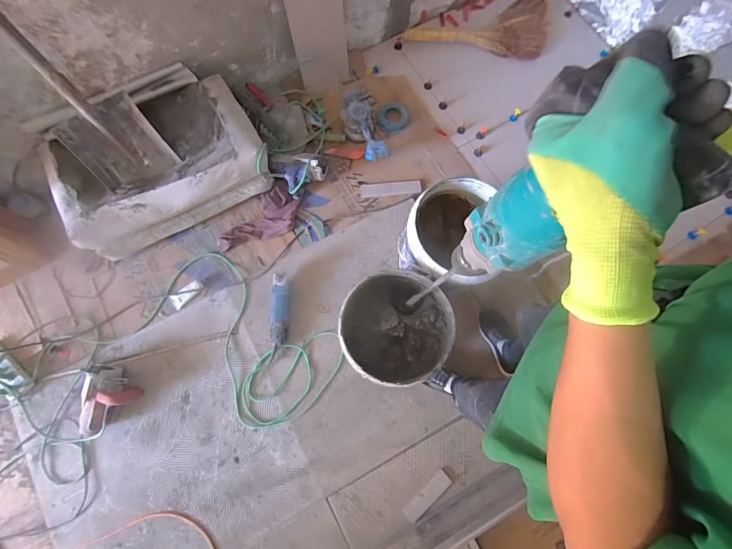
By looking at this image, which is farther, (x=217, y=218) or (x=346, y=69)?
(x=346, y=69)

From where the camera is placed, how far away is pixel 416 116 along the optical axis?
1490 millimetres

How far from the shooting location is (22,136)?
103.2 cm

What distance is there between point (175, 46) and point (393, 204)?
0.849 meters

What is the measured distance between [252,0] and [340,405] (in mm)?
1315

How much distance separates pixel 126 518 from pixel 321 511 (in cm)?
56.7

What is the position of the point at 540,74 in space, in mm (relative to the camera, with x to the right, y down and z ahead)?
(741, -850, 1534)

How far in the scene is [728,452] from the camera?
0.184 meters

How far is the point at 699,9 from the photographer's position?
4.177ft

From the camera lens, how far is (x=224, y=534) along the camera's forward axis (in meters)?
1.061

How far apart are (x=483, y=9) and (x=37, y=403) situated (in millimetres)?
2302

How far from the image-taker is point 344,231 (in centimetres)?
134.4

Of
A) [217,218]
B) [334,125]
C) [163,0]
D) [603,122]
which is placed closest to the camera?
[603,122]

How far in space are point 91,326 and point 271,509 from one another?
82.6 centimetres

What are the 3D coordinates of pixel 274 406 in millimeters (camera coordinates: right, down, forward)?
(-299, 432, 1166)

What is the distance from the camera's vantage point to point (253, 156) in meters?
1.141

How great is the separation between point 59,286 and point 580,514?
4.891 feet

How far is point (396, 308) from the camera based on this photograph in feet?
3.275

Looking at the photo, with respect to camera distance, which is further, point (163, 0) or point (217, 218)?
point (217, 218)

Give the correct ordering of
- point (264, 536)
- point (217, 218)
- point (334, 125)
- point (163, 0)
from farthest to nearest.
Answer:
point (334, 125) → point (217, 218) → point (264, 536) → point (163, 0)

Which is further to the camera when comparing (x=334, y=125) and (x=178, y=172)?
(x=334, y=125)

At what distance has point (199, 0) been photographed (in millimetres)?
1019

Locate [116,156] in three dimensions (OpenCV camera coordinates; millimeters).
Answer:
(-730, -345, 1049)
